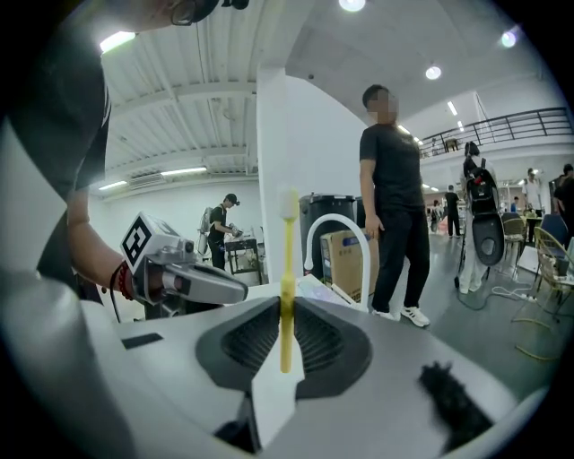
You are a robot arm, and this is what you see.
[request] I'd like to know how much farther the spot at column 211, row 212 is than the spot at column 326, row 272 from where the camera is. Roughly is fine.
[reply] 664mm
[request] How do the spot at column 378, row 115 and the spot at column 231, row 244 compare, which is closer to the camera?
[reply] the spot at column 378, row 115
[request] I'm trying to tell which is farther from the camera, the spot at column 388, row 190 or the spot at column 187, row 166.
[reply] the spot at column 187, row 166
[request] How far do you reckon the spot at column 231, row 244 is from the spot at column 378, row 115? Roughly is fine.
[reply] 2072mm
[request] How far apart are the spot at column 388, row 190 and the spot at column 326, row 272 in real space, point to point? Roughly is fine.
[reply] 722mm
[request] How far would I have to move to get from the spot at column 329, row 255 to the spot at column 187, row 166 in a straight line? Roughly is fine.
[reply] 3192mm
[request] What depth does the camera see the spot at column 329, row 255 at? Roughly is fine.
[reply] 963mm
